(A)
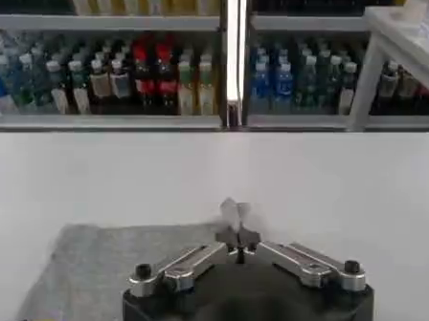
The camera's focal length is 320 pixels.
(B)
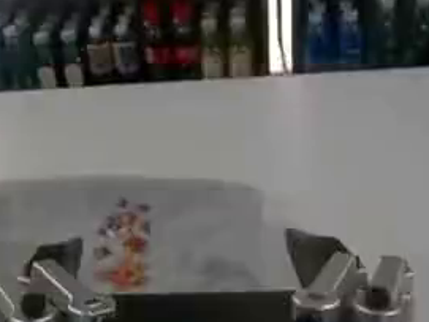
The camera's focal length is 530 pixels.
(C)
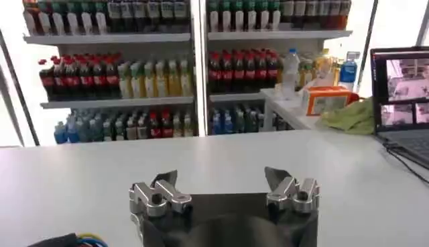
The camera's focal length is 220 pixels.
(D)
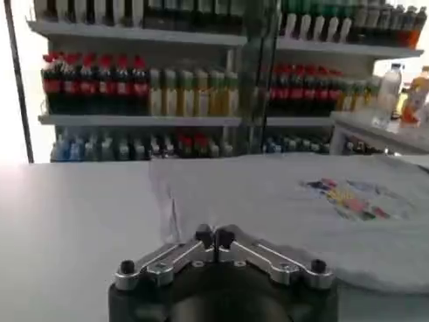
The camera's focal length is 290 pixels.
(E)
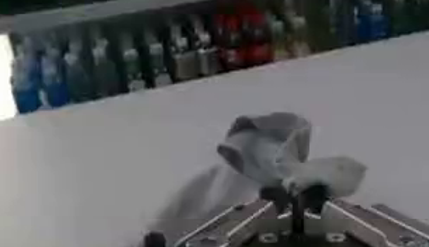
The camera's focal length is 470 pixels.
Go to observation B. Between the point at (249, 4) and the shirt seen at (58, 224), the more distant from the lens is the point at (249, 4).
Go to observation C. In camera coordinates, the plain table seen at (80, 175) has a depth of 0.476 m.
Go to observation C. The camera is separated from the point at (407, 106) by 0.634 m.
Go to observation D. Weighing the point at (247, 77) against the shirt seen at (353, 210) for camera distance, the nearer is the shirt seen at (353, 210).
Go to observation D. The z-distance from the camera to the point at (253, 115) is 1.306 m.
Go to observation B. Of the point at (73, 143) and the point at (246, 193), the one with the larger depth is the point at (73, 143).
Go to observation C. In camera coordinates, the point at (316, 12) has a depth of 1.286 m.
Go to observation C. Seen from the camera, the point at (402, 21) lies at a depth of 1.878 m.
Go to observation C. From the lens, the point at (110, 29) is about 1.231 m away.
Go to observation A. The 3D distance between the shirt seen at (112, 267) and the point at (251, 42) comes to 0.845 m.
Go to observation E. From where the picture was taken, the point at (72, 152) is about 0.464 m away.
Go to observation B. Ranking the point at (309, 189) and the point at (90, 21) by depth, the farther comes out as the point at (90, 21).
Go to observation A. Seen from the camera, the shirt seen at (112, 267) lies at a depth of 0.204 m.
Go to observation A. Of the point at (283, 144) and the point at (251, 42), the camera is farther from the point at (251, 42).
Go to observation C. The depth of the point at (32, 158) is 0.545 m.
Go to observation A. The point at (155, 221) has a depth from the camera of 0.234 m.
